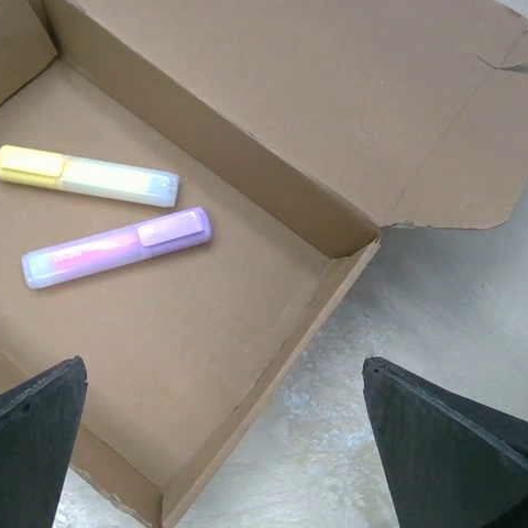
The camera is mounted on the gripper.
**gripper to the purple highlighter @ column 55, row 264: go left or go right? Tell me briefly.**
The purple highlighter? left.

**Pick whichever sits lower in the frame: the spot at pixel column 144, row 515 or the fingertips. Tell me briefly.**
The spot at pixel column 144, row 515 is lower in the frame.

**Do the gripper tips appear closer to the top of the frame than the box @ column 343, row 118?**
No.

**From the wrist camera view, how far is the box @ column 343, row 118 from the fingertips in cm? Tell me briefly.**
19.3 cm away.

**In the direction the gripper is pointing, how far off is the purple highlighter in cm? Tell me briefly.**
Approximately 11.9 cm.

